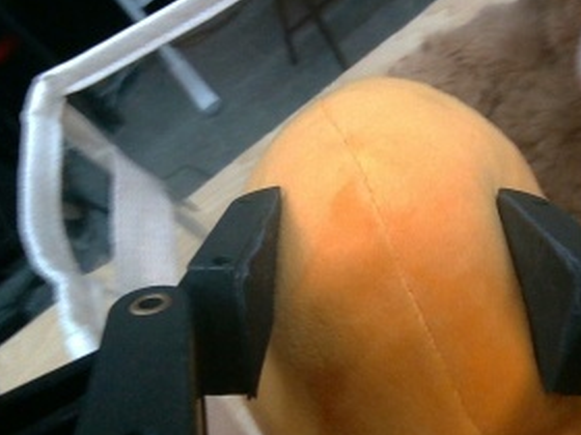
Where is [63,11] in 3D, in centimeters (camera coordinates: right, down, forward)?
(-79.0, -72.7, 167.2)

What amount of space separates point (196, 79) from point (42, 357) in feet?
4.437

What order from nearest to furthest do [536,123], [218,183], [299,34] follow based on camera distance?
[536,123] → [218,183] → [299,34]

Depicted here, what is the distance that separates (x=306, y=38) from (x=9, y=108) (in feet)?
3.387

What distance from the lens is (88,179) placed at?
1.655m

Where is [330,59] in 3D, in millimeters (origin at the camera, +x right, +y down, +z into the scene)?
(131, -504, 1415)

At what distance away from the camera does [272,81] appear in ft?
4.878

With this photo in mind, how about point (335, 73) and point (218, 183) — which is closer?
point (218, 183)

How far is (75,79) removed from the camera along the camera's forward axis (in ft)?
0.526

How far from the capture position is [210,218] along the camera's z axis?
40.9 cm

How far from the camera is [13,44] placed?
1.330 m

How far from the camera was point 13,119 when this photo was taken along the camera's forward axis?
5.312 ft

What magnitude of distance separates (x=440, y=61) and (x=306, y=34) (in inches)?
57.41

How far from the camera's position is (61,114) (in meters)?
0.163

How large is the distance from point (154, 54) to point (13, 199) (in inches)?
33.56

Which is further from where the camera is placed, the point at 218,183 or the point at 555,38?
the point at 218,183

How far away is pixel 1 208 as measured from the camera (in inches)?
52.10

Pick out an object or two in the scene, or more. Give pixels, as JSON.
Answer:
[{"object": "orange plush toy", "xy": [395, 210]}]
